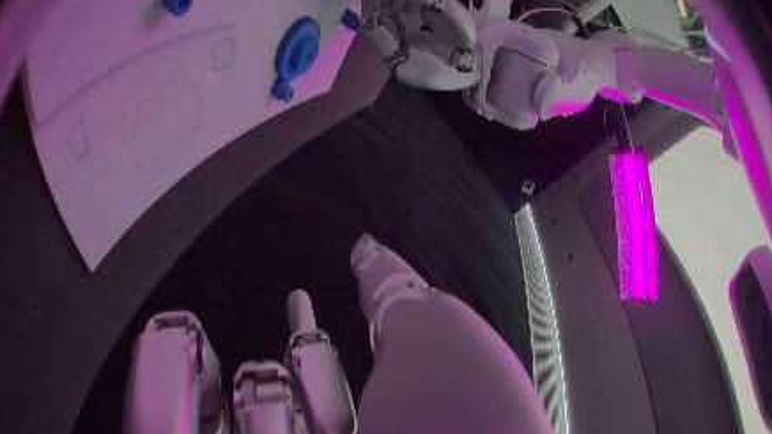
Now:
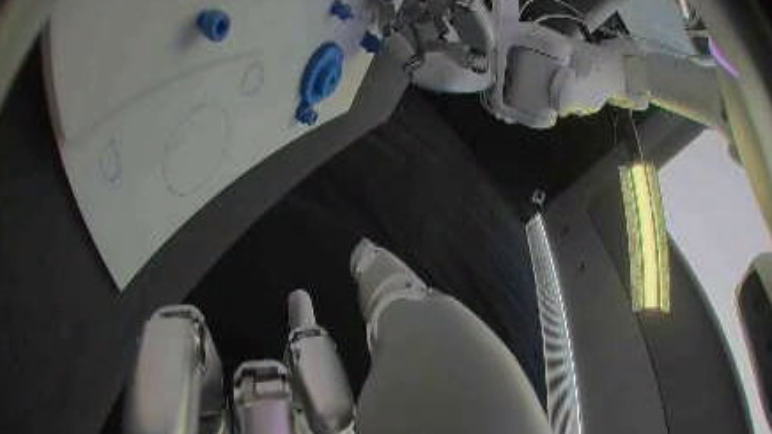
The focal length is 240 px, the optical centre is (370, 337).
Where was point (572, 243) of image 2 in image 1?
[561, 234]
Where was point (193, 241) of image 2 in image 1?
[167, 221]
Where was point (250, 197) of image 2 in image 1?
[226, 177]
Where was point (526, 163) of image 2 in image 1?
[516, 153]
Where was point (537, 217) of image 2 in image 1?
[526, 207]
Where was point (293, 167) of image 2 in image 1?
[271, 147]
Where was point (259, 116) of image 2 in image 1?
[231, 92]
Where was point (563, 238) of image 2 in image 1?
[552, 228]
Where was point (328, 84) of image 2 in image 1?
[305, 60]
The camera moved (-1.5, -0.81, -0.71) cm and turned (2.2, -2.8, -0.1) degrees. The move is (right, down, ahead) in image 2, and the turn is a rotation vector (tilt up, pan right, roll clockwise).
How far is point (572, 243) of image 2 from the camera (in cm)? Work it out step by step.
Match in image 1: (561, 234)
Lens distortion: too large to triangulate
Estimated depth ≈ 181.9 cm
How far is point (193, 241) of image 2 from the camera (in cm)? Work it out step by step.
Match in image 1: (167, 221)
Lens distortion: too large to triangulate
Estimated depth ≈ 20.5 cm
